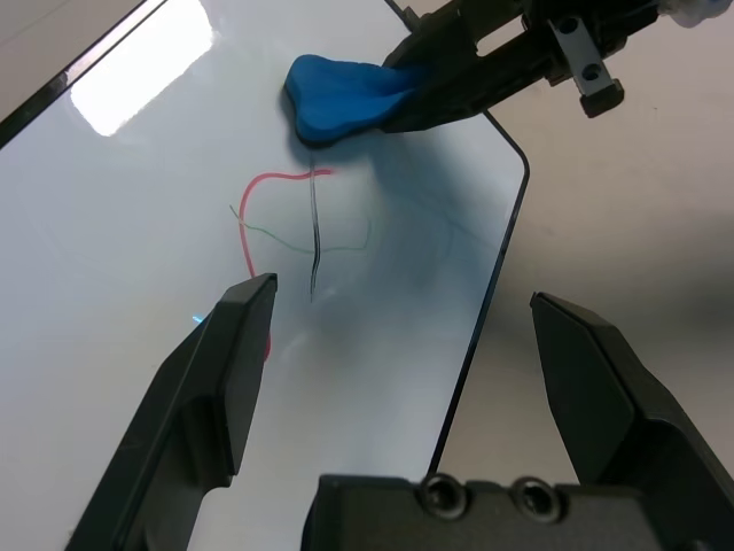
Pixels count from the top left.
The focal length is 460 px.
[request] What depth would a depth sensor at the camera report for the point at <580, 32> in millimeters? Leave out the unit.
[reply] 170
